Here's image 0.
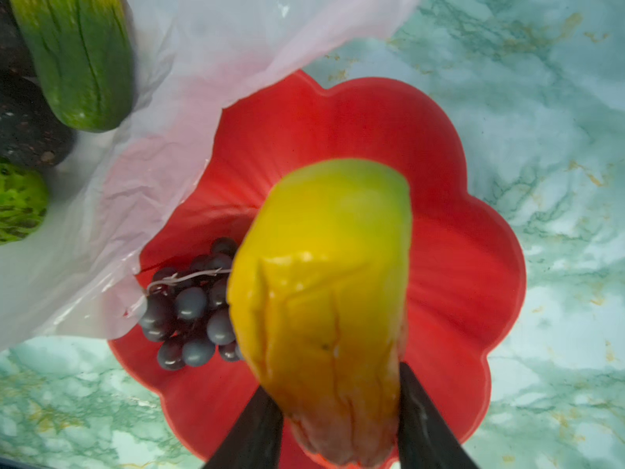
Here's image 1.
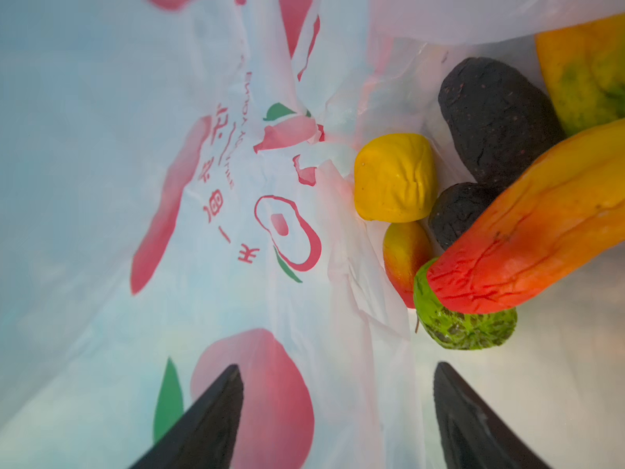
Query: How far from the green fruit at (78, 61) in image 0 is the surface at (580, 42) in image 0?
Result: 30.4 cm
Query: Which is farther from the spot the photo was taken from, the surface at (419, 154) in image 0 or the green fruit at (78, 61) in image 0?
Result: The green fruit at (78, 61) in image 0
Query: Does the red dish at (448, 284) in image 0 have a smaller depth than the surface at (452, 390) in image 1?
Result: No
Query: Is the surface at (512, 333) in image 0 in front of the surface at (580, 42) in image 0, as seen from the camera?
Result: No
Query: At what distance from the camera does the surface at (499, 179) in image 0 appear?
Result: 17.2 cm
